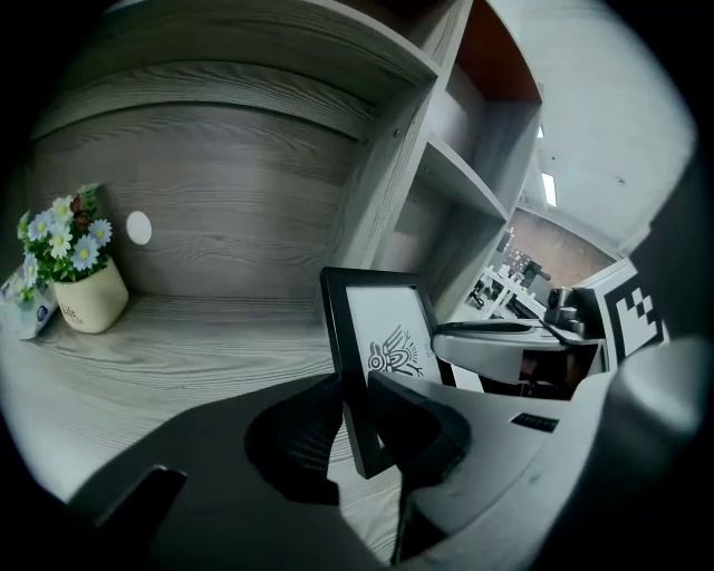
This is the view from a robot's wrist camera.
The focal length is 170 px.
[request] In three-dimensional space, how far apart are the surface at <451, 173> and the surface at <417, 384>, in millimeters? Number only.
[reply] 221
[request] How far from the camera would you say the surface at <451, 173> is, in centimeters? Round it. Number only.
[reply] 16
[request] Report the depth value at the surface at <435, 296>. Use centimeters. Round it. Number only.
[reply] 38
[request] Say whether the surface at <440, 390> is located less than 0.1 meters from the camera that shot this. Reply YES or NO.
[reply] YES
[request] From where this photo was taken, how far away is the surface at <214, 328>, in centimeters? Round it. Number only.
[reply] 19
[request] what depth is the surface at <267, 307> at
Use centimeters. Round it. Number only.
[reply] 26
